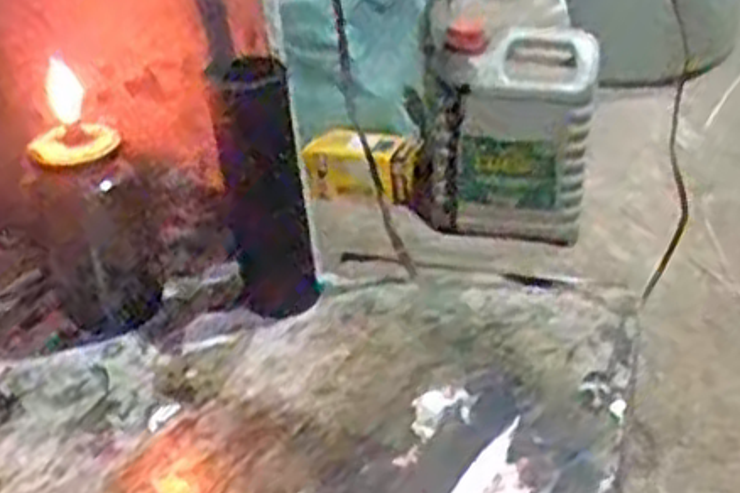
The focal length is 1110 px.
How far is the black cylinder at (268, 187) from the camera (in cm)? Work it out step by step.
Opposite edges: (243, 55), (283, 318)
True size ~ 18.7 cm
Size in pixels = sqrt((283 - 243)**2 + (318 - 55)**2) = 266 px
Depth = focal length * true size / size in pixels = 1110 * 18.7 / 266 = 78.0 cm
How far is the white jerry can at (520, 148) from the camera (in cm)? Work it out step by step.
Opposite edges: (524, 26), (524, 240)
True size ~ 23.6 cm
Size in pixels = 240 - 26 = 214 px
Depth = focal length * true size / size in pixels = 1110 * 23.6 / 214 = 122.4 cm
